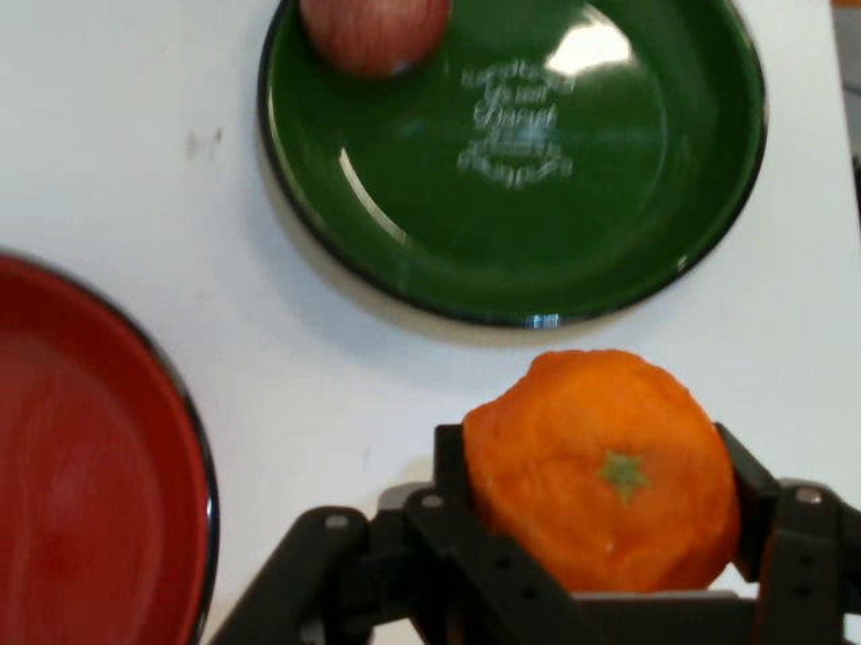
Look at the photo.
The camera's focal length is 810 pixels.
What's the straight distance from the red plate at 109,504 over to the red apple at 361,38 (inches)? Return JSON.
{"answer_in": 8.8}

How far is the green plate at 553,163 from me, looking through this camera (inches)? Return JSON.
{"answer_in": 15.2}

